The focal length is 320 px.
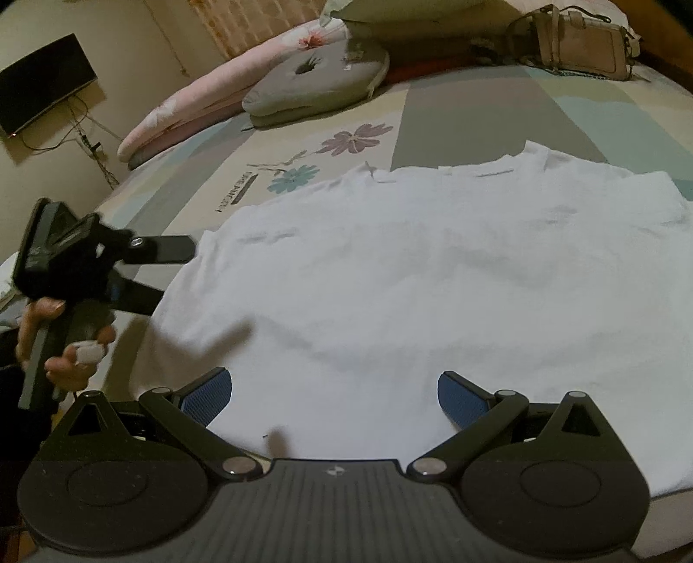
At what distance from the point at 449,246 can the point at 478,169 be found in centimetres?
11.6

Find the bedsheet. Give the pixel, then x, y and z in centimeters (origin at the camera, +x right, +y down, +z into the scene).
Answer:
(455, 108), at (17.2, -27.2, 38.5)

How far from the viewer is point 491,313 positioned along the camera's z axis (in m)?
0.169

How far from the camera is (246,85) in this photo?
790mm

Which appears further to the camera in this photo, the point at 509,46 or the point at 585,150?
the point at 509,46

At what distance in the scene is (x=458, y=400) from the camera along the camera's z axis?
111 mm

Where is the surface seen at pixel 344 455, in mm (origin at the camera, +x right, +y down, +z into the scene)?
(5, 80, 151)

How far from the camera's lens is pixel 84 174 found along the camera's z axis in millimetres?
1352

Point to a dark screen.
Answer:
(43, 82)

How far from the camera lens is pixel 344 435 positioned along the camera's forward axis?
0.158 meters

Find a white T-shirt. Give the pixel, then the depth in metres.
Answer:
(412, 282), 0.203 metres

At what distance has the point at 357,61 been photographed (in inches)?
20.87

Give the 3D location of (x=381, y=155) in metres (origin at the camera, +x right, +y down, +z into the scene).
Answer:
(0.055, -0.170, 0.357)

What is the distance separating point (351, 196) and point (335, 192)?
2.5 centimetres

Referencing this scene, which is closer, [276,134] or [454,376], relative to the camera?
[454,376]

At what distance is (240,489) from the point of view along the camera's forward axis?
0.050m

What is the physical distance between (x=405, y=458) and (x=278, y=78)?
2.368 feet

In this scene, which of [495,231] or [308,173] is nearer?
[495,231]

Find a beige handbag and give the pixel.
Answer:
(576,43)

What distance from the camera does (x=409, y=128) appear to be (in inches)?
15.14

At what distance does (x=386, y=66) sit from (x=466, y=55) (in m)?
0.194
